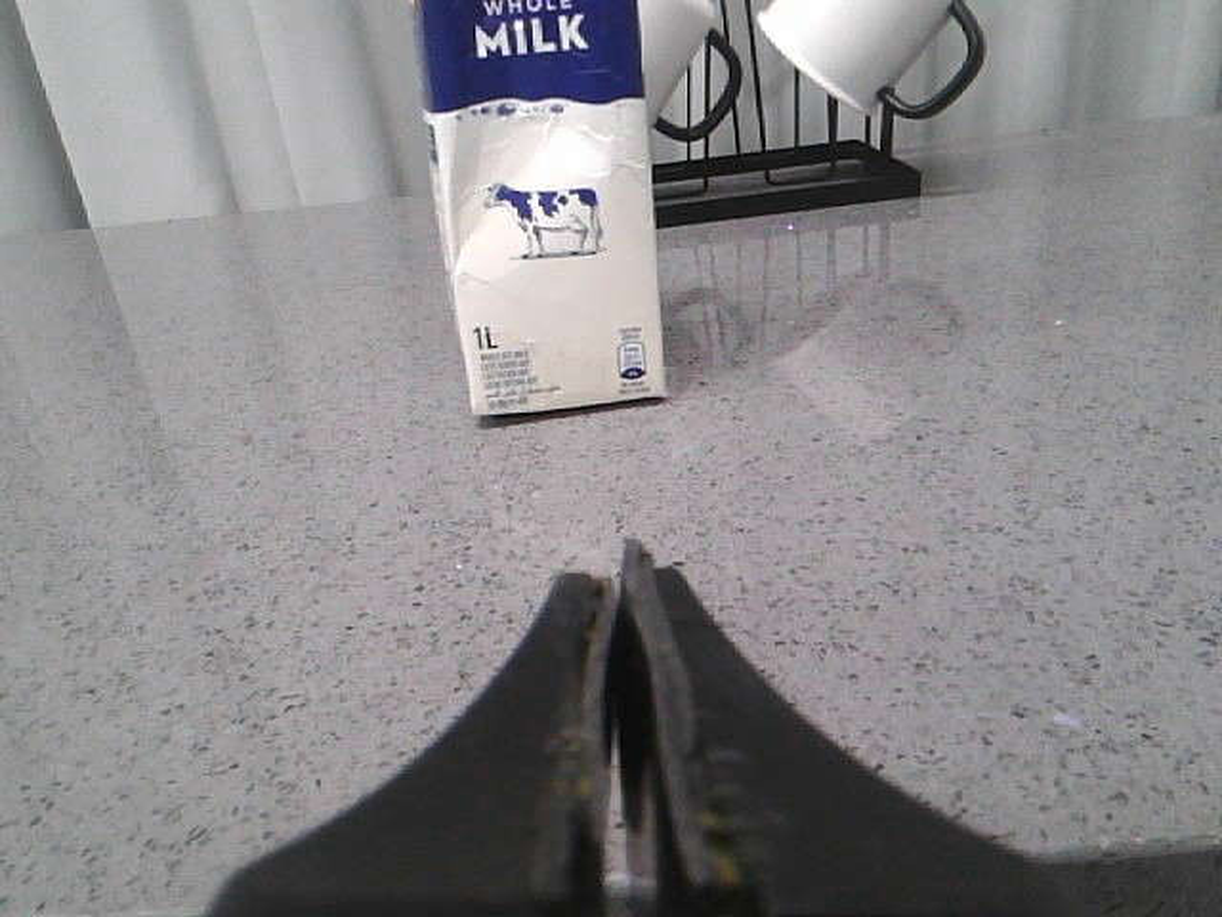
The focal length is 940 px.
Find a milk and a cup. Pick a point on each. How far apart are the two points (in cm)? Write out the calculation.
Milk: pixel (531, 81), depth ≈ 30.3 cm
Cup: pixel (854, 46), depth ≈ 52.5 cm
Offset across the image ≈ 18.7 cm
Depth offset = 52.5 − 30.3 = 22.2 cm
Distance = √(offset across the image² + depth offset²) = √(18.7² + 22.2²) = 29.0 cm
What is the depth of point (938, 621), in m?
0.230
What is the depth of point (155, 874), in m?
0.186
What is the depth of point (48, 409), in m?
0.414
